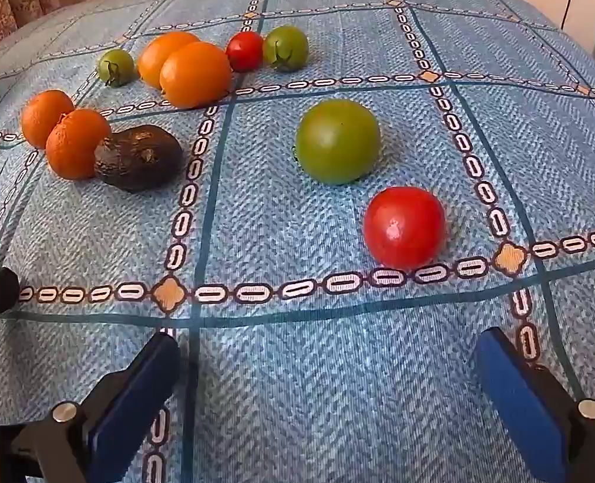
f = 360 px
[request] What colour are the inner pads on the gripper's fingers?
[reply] The pads on the gripper's fingers are blue.
[request] What is the depth value of the red tomato seen at 404,227? Tell me briefly.
[reply] Around 10.8 centimetres.
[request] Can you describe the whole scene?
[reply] Red and green tomatoes, several orange fruits and a dark, wrinkled item that looks like an avocado are spread over a blue cloth. The cloth has a grid of dark lines and chain-like bands with small orange shapes where they cross. Two gripper fingers reach in from the bottom corners and aren't holding anything.
[request] When you look at this photo, can you tell me which of the two, the green tomato seen at 338,141 or the surface at 246,177, is positioned farther away from the camera that took it? Answer in a sentence.
[reply] The surface at 246,177 is farther.
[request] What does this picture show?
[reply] A gripper is held over a patterned blue cloth with several round fruits and tomatoes on it.
